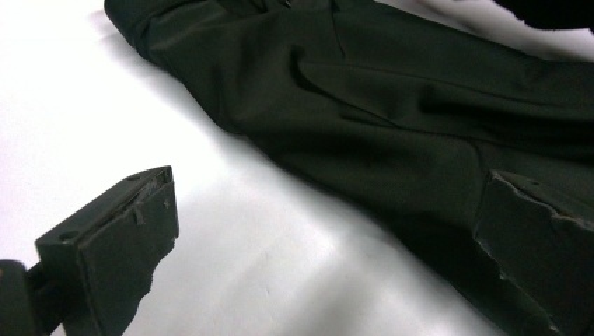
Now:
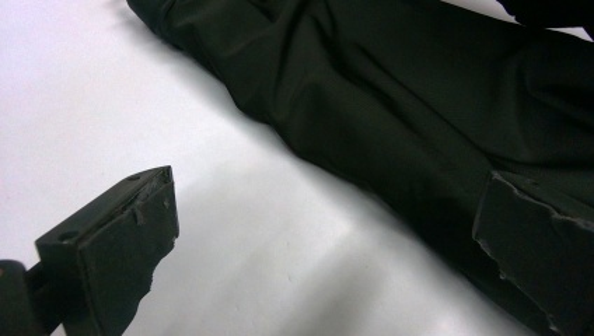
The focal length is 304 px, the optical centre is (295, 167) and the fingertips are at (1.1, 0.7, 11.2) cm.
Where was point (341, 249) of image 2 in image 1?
[327, 261]
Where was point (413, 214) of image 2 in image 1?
[398, 225]
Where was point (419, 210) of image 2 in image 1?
[403, 221]
